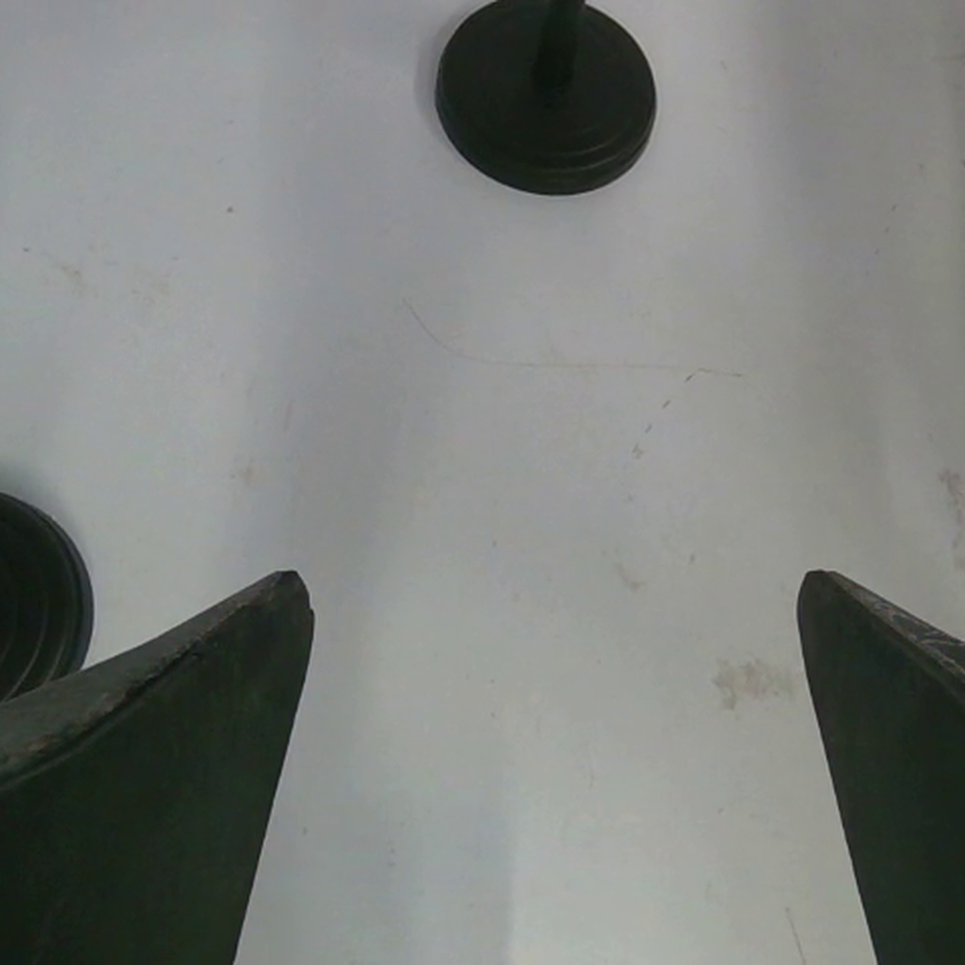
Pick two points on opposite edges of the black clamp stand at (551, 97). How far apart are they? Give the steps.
Physical span ≈ 11.1 cm
Edge pixels: (437, 97), (654, 97)
Span in the image = 654 - 437 = 217 px
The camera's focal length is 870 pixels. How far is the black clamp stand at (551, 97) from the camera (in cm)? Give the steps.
Distance = focal length × physical span / span in the image = 870 × 11.1 / 217 = 44.5 cm
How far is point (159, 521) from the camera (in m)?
0.363
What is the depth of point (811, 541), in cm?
40.2
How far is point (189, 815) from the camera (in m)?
0.102
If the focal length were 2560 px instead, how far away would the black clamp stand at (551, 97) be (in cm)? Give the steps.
Distance = focal length × physical span / span in the image = 2560 × 11.1 / 217 = 130.9 cm
